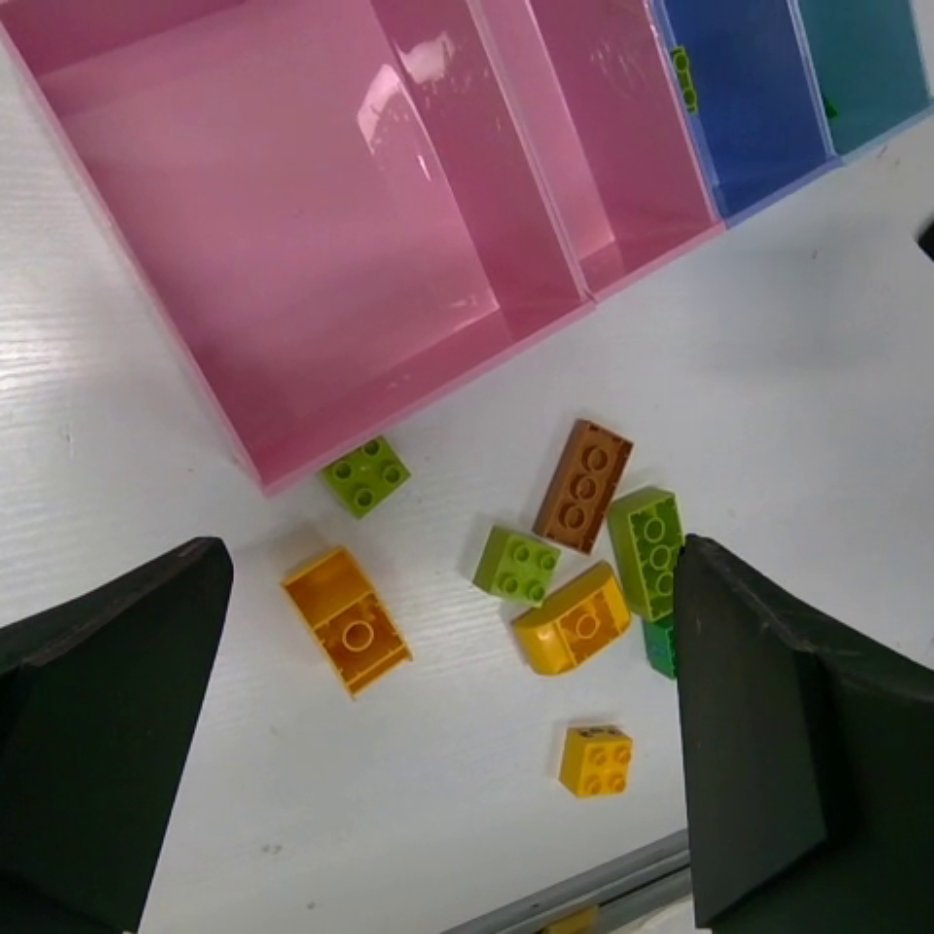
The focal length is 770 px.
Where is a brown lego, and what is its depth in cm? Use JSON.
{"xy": [596, 456], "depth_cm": 39.7}
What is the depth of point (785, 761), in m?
0.082
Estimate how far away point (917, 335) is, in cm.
49.2
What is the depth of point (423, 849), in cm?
39.5
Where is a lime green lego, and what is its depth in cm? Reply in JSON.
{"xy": [518, 563], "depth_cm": 36.8}
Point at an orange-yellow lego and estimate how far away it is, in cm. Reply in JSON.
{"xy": [341, 608], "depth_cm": 31.3}
